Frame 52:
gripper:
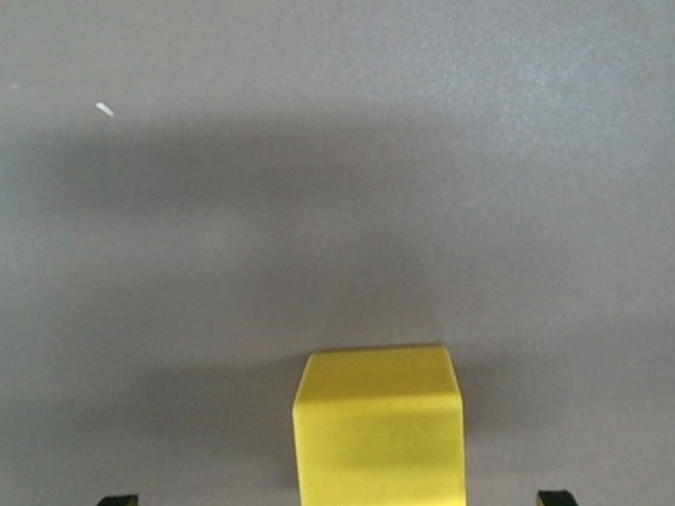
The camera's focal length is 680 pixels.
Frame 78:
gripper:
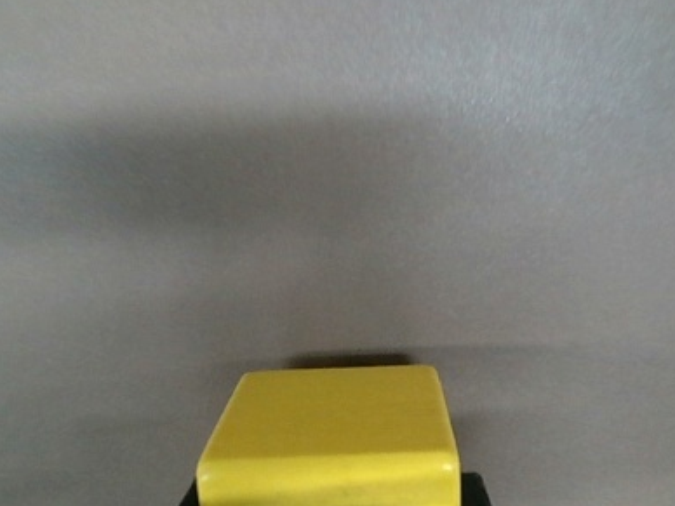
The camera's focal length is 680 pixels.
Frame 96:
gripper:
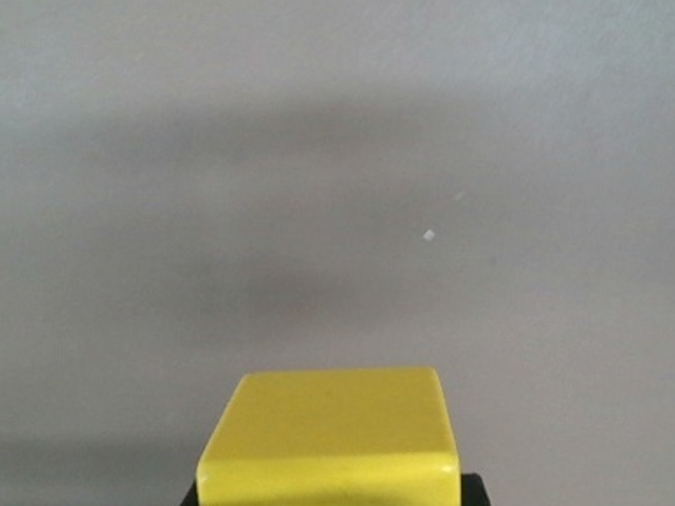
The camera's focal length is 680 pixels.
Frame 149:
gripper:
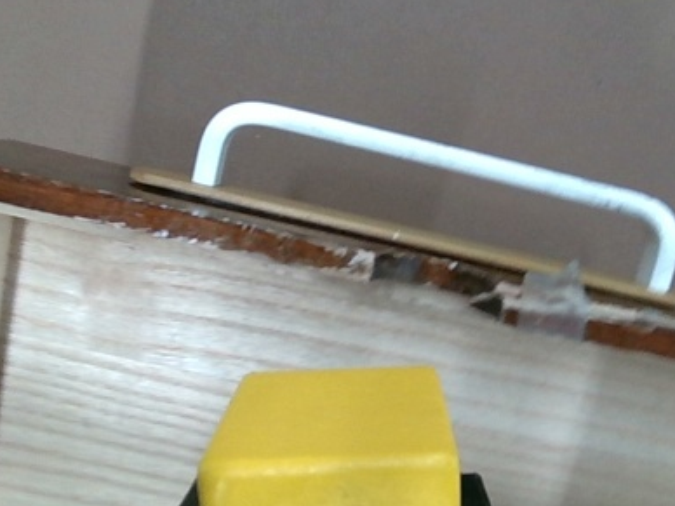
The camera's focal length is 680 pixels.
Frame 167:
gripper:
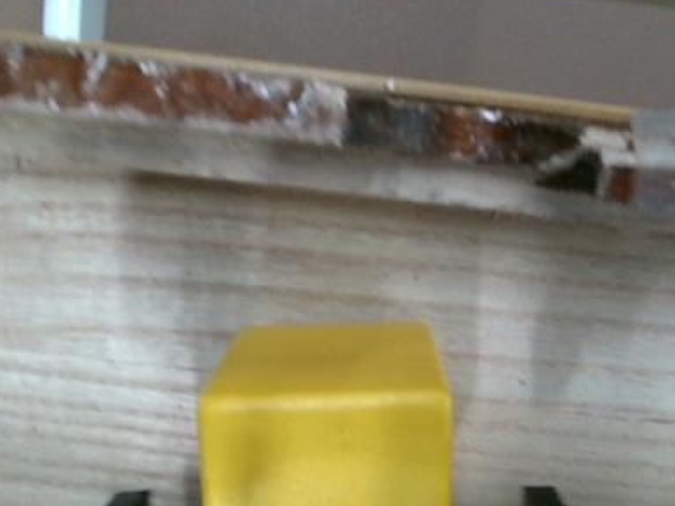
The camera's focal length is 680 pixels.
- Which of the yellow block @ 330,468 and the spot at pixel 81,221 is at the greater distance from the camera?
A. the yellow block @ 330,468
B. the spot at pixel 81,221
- B
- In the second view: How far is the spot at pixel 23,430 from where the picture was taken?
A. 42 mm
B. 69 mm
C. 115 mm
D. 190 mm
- D
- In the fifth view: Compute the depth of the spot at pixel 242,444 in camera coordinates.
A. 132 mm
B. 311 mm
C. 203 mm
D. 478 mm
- A
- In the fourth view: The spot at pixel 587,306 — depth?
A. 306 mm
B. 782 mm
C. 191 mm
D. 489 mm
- C
